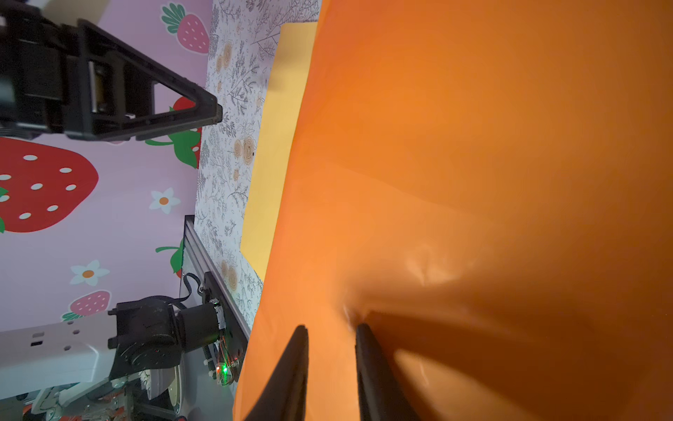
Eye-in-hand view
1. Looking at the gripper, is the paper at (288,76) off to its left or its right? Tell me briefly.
Left!
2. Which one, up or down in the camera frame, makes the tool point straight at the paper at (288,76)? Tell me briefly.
Up, in the camera frame.
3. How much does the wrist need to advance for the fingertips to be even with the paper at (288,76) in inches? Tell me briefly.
9.5 in along the approach axis.
